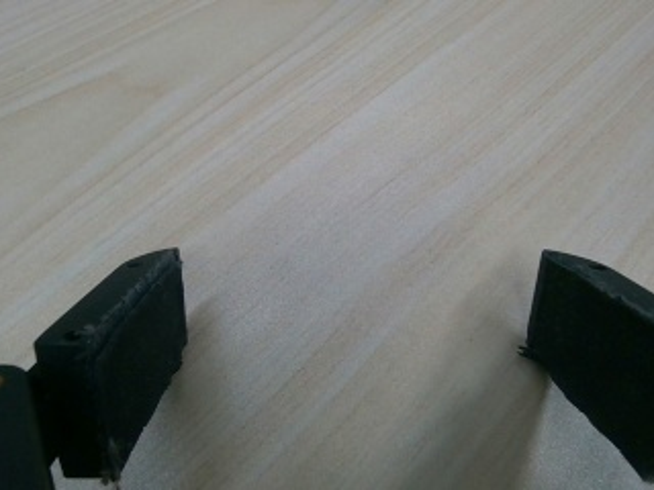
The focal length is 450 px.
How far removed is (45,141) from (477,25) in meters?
0.154

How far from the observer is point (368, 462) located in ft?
0.323

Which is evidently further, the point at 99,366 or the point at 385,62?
the point at 385,62

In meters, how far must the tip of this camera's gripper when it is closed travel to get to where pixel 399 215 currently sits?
0.025

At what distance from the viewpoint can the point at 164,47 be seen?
157mm

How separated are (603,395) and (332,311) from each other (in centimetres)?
6.0

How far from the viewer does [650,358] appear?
66 mm

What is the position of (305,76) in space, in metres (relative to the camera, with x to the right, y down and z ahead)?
(-0.007, -0.057, 0.151)

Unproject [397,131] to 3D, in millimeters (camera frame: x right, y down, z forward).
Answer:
(22, -36, 141)

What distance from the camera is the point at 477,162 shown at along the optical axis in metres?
0.136

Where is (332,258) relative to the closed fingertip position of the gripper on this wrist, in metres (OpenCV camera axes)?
(-0.006, -0.004, 0.007)

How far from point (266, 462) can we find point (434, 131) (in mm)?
106

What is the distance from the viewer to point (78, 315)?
0.066 m

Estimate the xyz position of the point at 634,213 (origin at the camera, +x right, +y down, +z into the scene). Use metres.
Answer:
(0.088, -0.009, 0.128)

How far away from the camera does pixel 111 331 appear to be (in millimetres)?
65

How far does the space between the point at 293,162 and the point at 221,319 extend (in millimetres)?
52

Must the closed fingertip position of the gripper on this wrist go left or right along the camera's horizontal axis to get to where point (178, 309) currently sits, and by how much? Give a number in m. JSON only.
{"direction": "left", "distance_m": 0.037}

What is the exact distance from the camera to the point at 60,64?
0.153 m

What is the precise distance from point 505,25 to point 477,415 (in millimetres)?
139

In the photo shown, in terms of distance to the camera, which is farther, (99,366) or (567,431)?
(567,431)

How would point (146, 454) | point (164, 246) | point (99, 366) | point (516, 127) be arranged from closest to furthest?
point (99, 366), point (146, 454), point (164, 246), point (516, 127)

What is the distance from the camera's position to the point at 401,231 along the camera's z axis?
124 millimetres

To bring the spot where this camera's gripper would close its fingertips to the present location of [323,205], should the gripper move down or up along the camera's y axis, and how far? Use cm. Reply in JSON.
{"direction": "up", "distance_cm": 1.9}

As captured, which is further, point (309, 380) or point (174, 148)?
point (174, 148)

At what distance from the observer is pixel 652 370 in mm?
66

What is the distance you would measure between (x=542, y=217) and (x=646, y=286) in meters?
0.031

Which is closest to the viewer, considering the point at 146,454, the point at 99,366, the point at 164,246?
the point at 99,366
